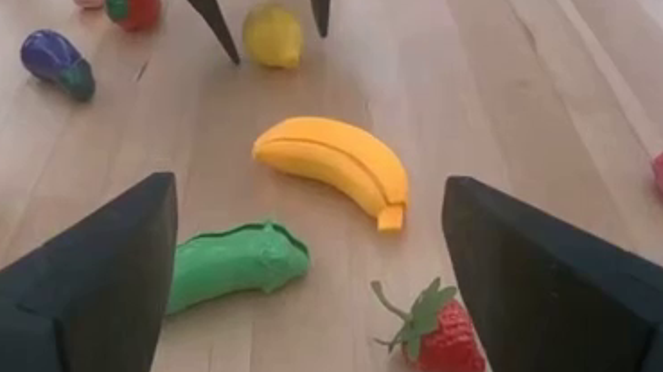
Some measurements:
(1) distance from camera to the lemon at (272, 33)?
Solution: 40.9 centimetres.
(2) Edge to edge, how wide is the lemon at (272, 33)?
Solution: 4.2 centimetres.
